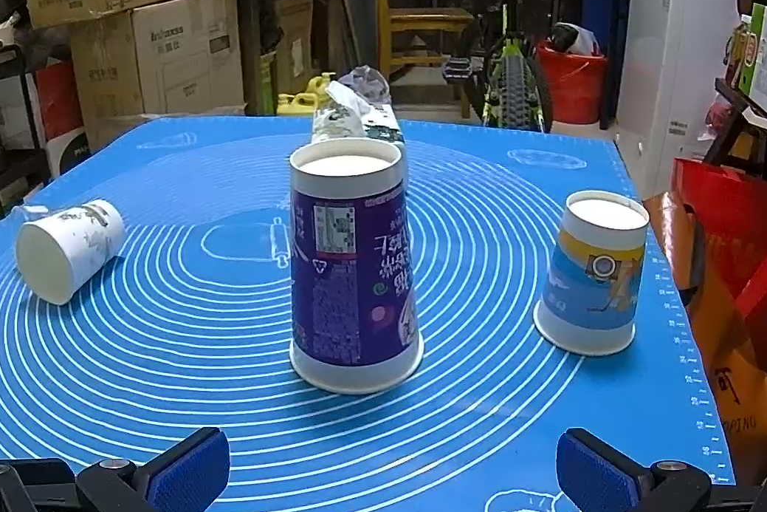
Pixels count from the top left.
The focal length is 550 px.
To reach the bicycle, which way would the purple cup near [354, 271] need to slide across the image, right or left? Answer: Right.
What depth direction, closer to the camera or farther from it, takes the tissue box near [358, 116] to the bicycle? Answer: Farther.
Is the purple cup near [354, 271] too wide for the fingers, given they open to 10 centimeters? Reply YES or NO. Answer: NO.
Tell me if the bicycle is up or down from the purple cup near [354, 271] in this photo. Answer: Up.
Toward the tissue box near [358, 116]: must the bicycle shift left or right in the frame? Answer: Left.
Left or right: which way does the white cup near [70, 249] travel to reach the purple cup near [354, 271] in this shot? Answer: Right.
